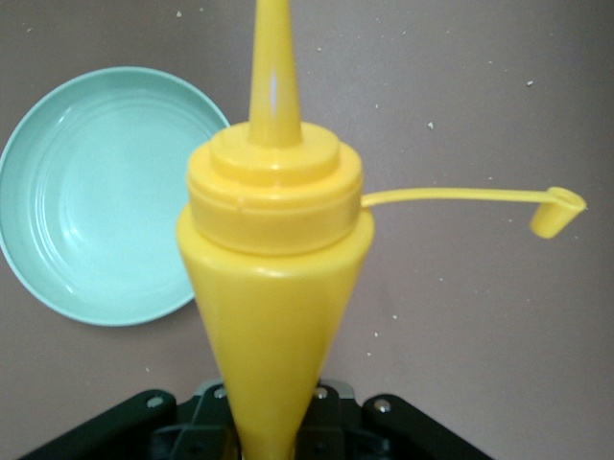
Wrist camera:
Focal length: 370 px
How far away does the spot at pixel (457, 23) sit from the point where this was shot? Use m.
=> About 0.308 meters
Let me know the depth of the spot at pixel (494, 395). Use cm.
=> About 28.0 centimeters
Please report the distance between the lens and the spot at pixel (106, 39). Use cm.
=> About 32.1 centimeters
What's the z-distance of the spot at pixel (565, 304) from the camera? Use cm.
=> About 28.3 centimeters
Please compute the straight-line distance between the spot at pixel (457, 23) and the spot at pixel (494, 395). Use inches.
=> About 11.8 inches
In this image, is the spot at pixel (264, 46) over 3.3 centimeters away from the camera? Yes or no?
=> Yes
